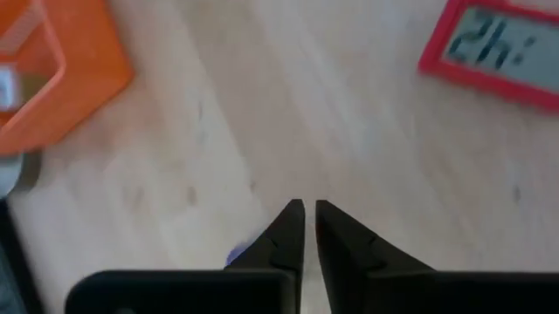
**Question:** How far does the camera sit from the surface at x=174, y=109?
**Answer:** 19.8 centimetres.

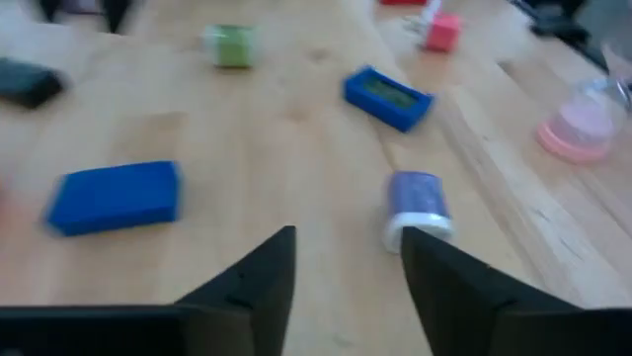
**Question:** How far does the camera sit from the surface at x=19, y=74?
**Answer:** 24.2 centimetres.

